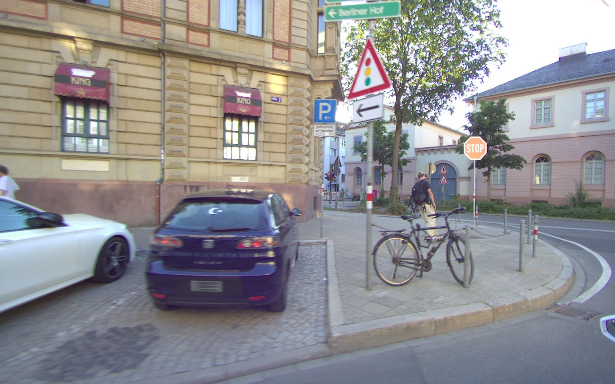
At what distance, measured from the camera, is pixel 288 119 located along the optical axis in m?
10.9

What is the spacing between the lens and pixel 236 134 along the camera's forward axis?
10.4 m

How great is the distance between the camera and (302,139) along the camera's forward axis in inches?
439

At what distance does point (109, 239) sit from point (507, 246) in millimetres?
7983

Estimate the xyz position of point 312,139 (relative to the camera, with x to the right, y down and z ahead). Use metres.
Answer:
(0.10, -2.20, 13.04)

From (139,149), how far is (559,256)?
11.0m

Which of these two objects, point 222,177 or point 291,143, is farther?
point 291,143

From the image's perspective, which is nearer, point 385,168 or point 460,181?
point 460,181

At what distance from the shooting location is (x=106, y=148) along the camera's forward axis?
9.01m

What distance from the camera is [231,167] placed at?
10.4m

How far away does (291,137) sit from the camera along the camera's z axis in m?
10.9

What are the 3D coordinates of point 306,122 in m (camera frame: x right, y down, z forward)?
(-0.12, -2.50, 11.43)

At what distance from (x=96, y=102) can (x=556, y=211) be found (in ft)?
77.2

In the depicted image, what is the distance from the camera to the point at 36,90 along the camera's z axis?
8331mm

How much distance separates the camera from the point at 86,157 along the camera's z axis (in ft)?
29.0

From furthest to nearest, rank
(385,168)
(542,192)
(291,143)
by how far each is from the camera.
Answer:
(385,168) > (542,192) > (291,143)

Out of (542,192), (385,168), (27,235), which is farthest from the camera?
(385,168)

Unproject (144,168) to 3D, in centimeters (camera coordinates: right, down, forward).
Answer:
(-494, -75, 940)

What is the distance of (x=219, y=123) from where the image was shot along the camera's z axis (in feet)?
33.2

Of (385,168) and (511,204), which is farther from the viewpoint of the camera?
(385,168)

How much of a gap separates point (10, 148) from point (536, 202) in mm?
27010

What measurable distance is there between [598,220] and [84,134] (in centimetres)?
2124

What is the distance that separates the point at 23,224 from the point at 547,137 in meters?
30.9
